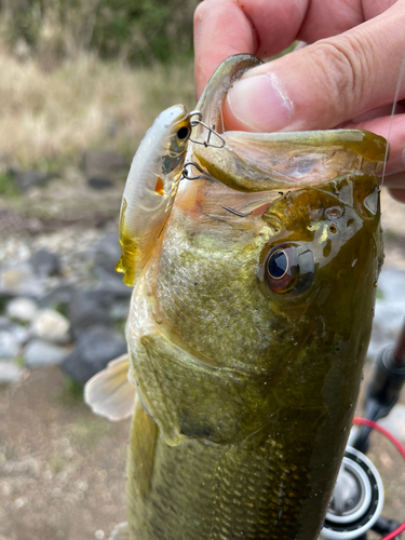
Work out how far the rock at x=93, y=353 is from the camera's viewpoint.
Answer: 6 feet
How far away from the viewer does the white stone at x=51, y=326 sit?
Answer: 7 feet
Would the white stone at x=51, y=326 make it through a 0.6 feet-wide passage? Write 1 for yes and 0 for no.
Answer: 1
